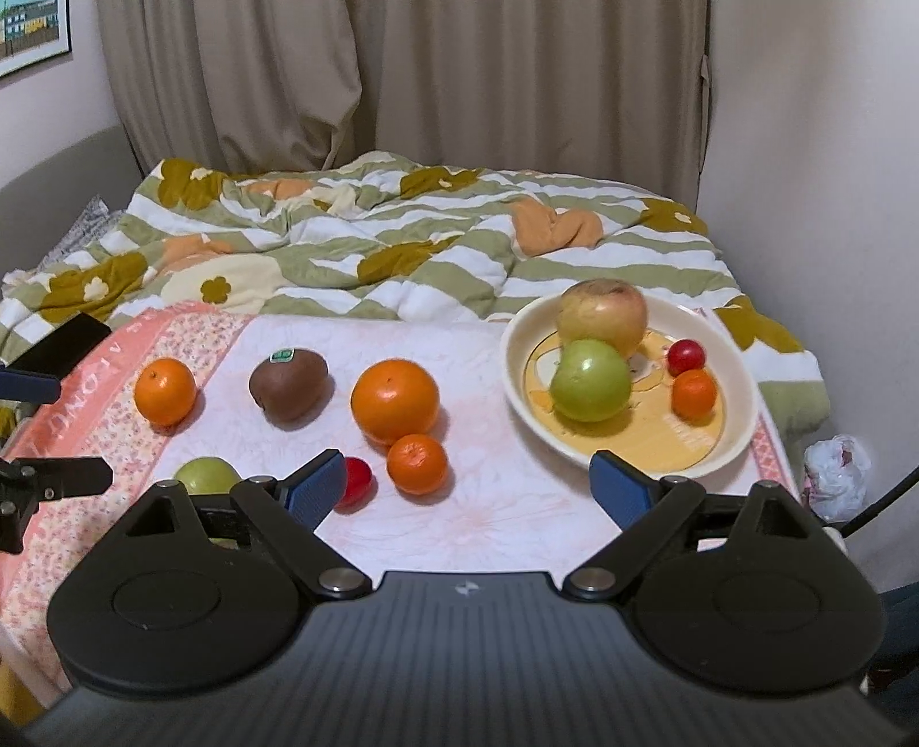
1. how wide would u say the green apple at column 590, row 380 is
About 53 mm
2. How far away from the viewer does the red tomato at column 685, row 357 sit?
About 307 mm
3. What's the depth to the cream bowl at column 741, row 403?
About 272 mm
